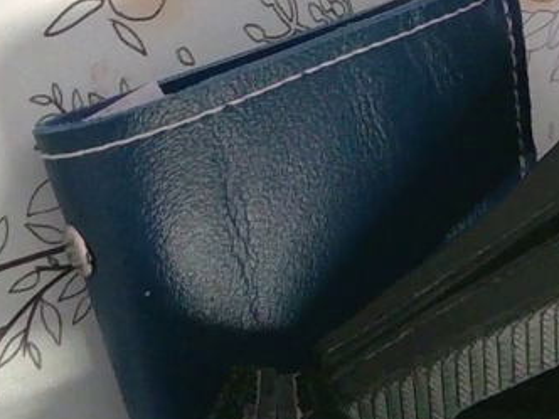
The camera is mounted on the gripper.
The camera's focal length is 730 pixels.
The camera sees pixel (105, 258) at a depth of 0.088m.
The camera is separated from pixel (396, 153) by 0.110m.
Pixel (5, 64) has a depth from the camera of 0.088m.
